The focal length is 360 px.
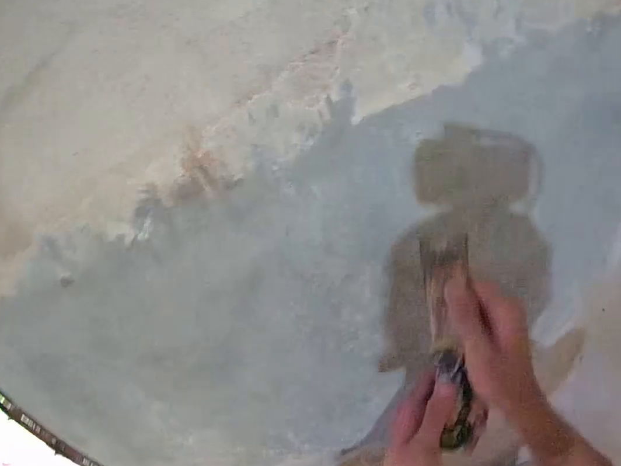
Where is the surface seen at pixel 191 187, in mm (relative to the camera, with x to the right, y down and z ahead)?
(-83, -31, 239)

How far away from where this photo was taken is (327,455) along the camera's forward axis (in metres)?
0.516

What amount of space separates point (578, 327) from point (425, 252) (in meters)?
0.579

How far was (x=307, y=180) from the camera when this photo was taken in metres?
0.265

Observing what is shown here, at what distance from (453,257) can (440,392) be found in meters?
0.112

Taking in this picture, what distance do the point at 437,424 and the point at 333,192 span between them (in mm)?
205

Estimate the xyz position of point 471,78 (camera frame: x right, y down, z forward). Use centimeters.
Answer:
(13.0, -12.9, 25.5)

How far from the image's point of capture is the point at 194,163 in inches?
9.12

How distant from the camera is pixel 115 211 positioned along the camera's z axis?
233 millimetres

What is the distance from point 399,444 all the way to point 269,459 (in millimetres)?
304

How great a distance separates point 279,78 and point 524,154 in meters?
0.265

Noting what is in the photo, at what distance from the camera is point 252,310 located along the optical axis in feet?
1.008

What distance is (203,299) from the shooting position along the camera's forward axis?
0.288 m

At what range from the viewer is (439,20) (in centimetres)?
22.2

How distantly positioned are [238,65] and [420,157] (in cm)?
16.3

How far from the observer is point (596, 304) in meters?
0.547

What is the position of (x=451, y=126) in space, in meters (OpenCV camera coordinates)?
(0.116, -0.090, 0.274)

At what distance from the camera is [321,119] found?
0.244 m
